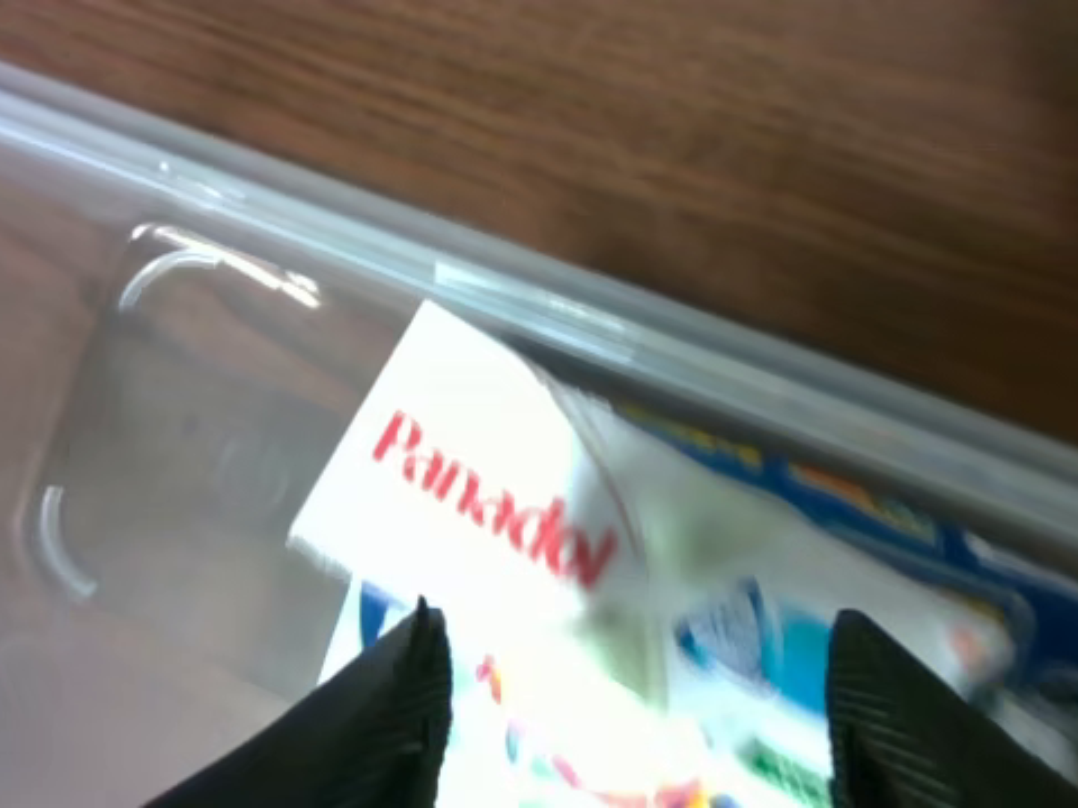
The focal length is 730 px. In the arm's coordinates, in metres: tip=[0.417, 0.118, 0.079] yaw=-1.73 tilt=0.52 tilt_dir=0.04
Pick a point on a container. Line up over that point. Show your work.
Container: pixel (178, 288)
Spot straight below the gripper: (658, 614)
Offset right in the picture ≈ -0.139 m
Offset up in the picture ≈ 0.073 m
Picture right, in the arm's axes = (cos(yaw), sin(yaw)) = (cos(-1.73), sin(-1.73)) = (-0.159, -0.987)
Picture up, in the arm's axes = (-sin(yaw), cos(yaw)) = (0.987, -0.159)
Move = offset right × picture right + offset up × picture up = -0.139 × (-0.159, -0.987) + 0.073 × (0.987, -0.159) = (0.094, 0.126) m
Goal = tip + move = (0.417, 0.118) + (0.094, 0.126) = (0.511, 0.244) m
Length of the move = √(0.094² + 0.126²) = 0.157 m
Already lined up (within 0.02 m)? 0.157 ≥ 0.02, so no
